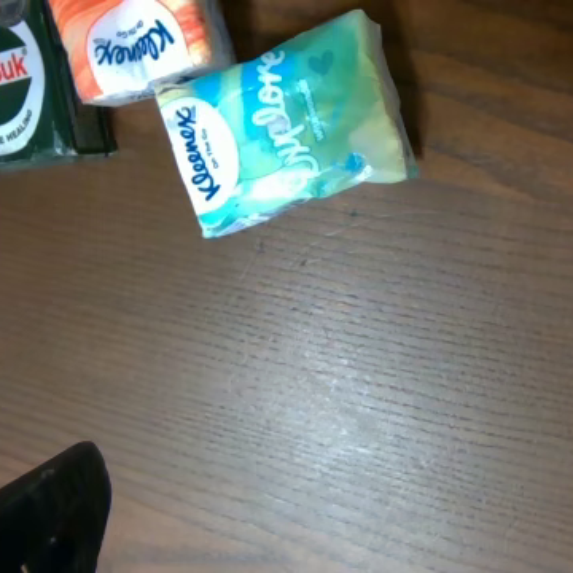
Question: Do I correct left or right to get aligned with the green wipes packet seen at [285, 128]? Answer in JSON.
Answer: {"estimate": "left"}

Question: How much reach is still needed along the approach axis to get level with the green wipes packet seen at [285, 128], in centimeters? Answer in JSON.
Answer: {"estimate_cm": 8.7}

